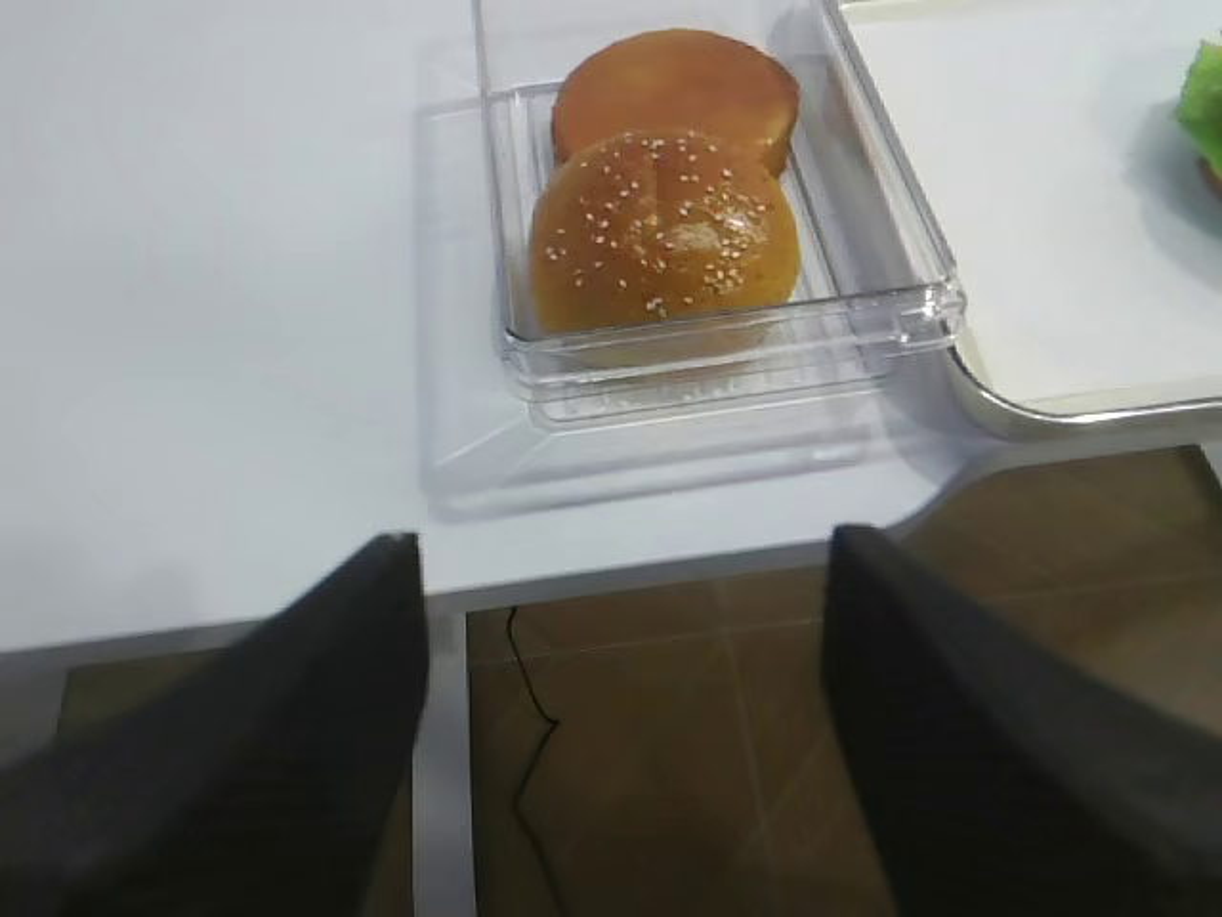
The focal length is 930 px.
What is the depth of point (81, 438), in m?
0.322
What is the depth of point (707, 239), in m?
0.300
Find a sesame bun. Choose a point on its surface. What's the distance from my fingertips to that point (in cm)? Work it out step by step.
Where the fingertips would meet: pixel (621, 631), depth ~ 12.1 cm
Sesame bun: pixel (676, 77), depth ~ 36.8 cm
Ahead = object depth - fingertip depth = 36.8 - 12.1 = 24.7 cm
Right of the fingertips ~ 2.4 cm
Down from the fingertips ~ -16.0 cm
Total distance = sqrt(ahead**2 + right**2 + down**2) = sqrt(24.7**2 + 2.4**2 + (-16.0)**2) = 29.5 cm
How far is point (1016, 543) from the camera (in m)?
1.148
